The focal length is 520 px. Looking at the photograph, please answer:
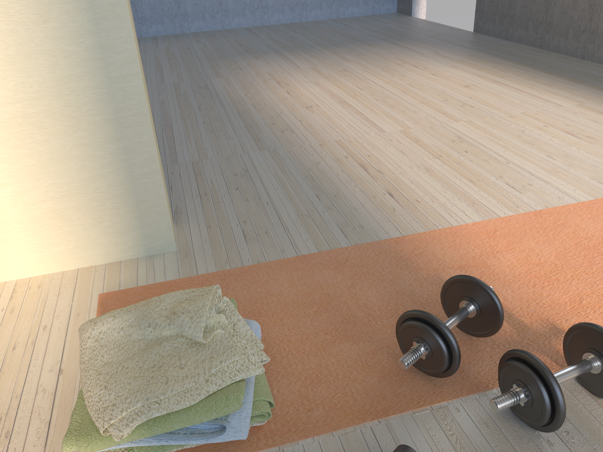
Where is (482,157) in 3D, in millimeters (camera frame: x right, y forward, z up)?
(845, 2436, 320)

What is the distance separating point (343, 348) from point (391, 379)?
156 mm

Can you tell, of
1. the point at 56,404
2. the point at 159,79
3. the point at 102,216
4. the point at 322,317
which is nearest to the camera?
the point at 56,404

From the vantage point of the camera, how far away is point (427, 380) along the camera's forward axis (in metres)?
1.25

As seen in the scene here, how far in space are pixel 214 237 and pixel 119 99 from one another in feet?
1.94

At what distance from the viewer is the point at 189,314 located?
1178mm

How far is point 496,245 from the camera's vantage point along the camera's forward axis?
176 cm

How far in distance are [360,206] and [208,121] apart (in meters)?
1.47

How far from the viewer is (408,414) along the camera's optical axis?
1166mm

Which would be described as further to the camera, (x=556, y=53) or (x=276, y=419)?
(x=556, y=53)

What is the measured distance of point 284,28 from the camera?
6285mm

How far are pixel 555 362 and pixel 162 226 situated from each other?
125 cm

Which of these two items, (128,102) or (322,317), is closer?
(322,317)

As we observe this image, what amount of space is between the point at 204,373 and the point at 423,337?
0.49 m

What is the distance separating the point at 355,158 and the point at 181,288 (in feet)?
3.96

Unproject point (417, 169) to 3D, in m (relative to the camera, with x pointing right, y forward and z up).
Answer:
(0.52, 2.36, 0.26)

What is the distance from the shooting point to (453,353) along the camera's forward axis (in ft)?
3.80

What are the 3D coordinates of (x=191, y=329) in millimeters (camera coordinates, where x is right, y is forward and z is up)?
(-242, 1153, -228)

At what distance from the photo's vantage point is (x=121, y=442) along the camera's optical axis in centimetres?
102

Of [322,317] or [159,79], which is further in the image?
[159,79]

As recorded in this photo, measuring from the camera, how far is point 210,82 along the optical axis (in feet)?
13.3

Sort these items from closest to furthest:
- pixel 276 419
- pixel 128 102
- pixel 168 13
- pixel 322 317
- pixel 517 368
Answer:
pixel 517 368 → pixel 276 419 → pixel 322 317 → pixel 128 102 → pixel 168 13

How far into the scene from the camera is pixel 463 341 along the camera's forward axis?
136 centimetres
